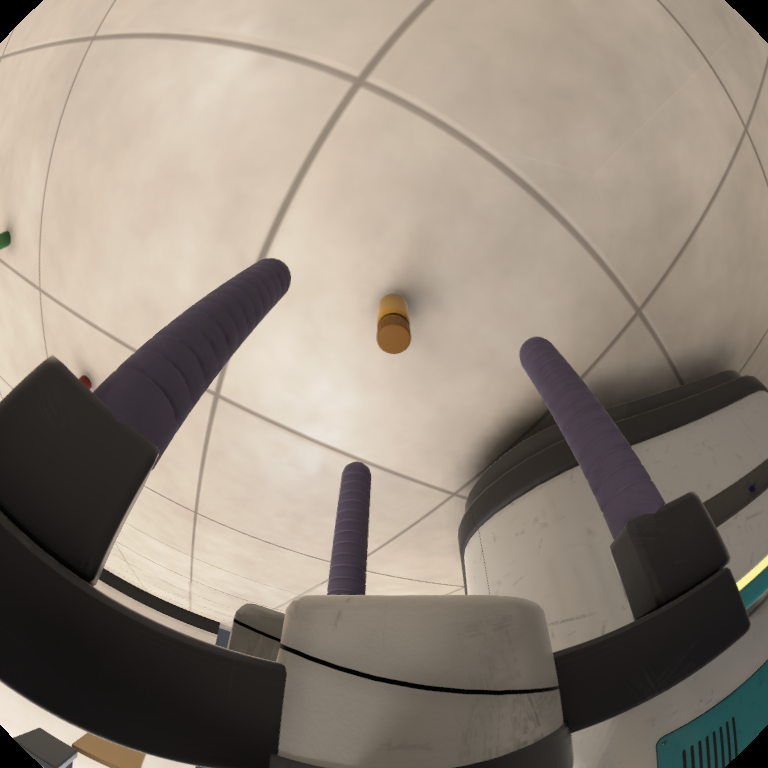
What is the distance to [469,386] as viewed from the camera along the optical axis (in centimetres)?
27.1

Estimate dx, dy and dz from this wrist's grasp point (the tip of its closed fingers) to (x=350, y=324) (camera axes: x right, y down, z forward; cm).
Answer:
(-2.9, -4.2, 9.8)

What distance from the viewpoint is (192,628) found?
47.76 inches

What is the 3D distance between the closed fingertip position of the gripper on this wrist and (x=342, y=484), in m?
0.067

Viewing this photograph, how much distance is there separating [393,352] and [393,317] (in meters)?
0.021

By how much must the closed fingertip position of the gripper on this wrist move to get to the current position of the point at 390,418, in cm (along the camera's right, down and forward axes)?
(0.3, 3.8, 15.3)

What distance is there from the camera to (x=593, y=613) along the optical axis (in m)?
0.120

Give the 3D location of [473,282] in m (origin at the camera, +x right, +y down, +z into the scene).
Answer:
(0.067, -0.076, 0.217)

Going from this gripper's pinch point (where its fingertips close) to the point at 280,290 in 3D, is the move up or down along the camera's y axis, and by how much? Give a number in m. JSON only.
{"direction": "up", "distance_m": 0.027}

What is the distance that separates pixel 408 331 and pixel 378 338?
0.060 ft

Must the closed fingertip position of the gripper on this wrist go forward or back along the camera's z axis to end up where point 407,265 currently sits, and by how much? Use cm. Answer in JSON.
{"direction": "forward", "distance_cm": 7.0}

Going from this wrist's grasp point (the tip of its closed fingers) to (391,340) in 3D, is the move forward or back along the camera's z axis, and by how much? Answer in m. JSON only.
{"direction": "forward", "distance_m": 0.043}

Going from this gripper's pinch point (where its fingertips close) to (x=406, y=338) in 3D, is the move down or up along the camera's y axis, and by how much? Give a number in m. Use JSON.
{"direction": "up", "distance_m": 0.022}

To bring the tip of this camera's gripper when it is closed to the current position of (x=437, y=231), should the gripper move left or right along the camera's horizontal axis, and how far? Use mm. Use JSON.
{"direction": "right", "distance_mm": 34}

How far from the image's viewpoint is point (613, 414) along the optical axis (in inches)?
9.17

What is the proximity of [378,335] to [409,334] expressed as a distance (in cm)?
1.8

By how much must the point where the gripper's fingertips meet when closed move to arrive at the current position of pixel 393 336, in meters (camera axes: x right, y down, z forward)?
(0.003, -0.024, 0.041)

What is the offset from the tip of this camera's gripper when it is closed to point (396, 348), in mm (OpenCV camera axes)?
(5, -17, 46)

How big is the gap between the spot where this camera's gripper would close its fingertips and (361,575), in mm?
92

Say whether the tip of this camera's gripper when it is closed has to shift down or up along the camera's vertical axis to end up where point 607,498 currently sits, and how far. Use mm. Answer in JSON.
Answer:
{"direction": "down", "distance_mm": 34}
